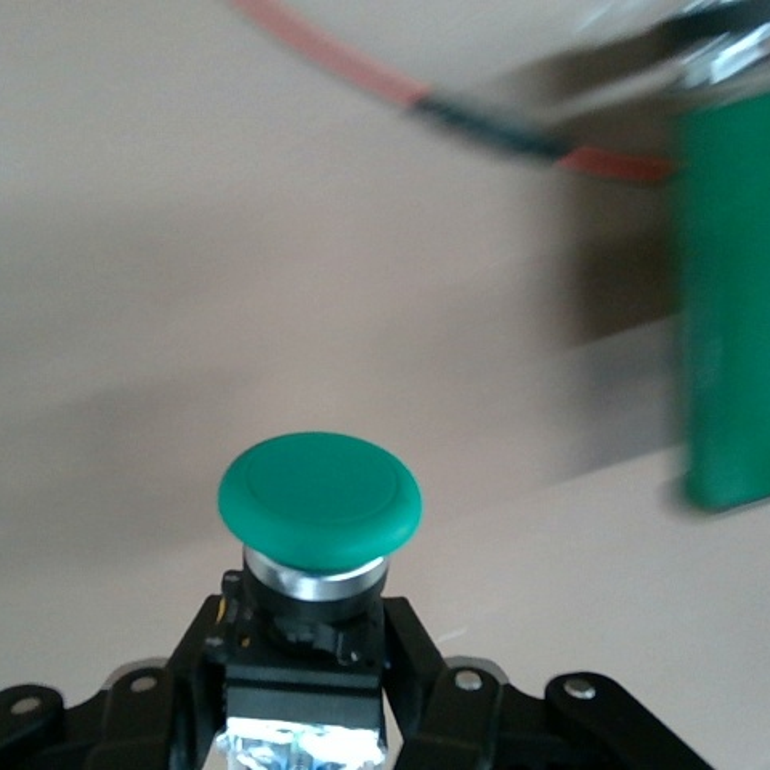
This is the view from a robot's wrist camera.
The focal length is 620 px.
Prompt: the green button broader than 8.4 cm
(Y/N)
Response: N.

Prompt: Estimate the camera's range to the green button. Roughly is fine. Reply in plain English.
Response: Maybe 11 cm.

